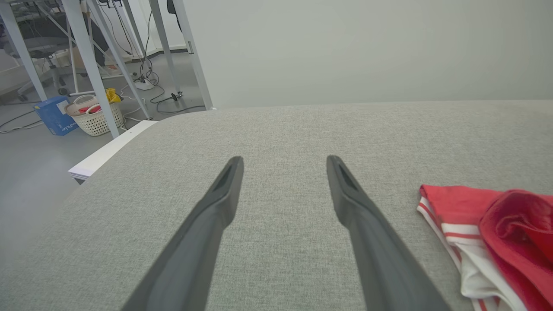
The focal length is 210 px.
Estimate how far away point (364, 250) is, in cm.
7.1
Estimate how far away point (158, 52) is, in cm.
270.8
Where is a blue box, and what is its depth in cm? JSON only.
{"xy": [60, 123], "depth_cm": 127.5}
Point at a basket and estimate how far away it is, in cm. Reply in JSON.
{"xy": [91, 121], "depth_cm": 116.4}
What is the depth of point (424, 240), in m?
0.18
